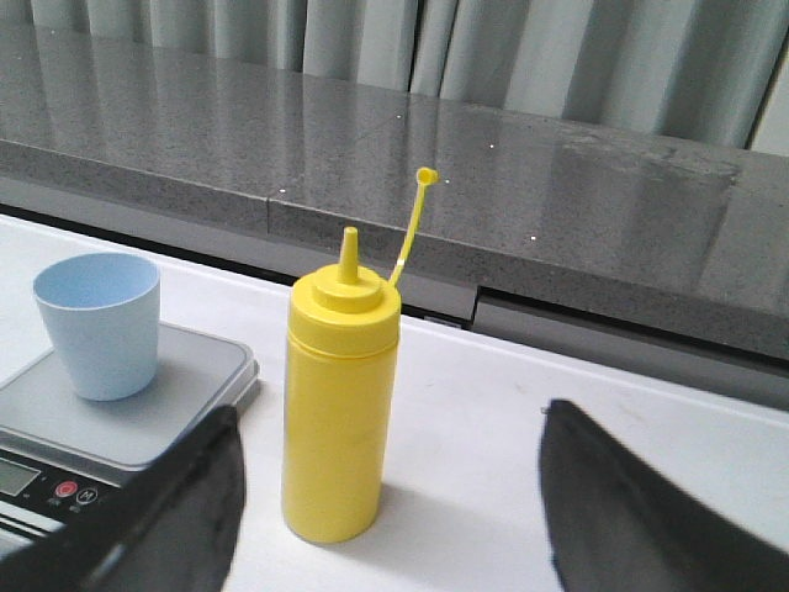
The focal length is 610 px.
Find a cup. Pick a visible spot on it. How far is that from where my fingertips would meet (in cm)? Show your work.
Where the fingertips would meet: pixel (406, 448), depth ~ 11.7 cm
Cup: pixel (107, 336), depth ~ 38.2 cm
Ahead = object depth - fingertip depth = 38.2 - 11.7 = 26.5 cm
Right of the fingertips ~ -18.0 cm
Down from the fingertips ~ 0.2 cm
Total distance = sqrt(ahead**2 + right**2 + down**2) = sqrt(26.5**2 + (-18.0)**2 + 0.2**2) = 32.0 cm
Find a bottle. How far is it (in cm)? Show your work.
Position in the image: (343, 317)
Edge pixels: (287, 340), (395, 360)
Span in the image = sqrt((395 - 287)**2 + (360 - 340)**2) = 110 px
Real span ~ 6.0 cm
Depth = focal length * real span / span in the image = 610 * 6.0 / 110 = 33.3 cm
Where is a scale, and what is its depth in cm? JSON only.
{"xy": [72, 449], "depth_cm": 38.2}
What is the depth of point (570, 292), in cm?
55.4
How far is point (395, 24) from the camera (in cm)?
110.1
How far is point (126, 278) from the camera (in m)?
0.43
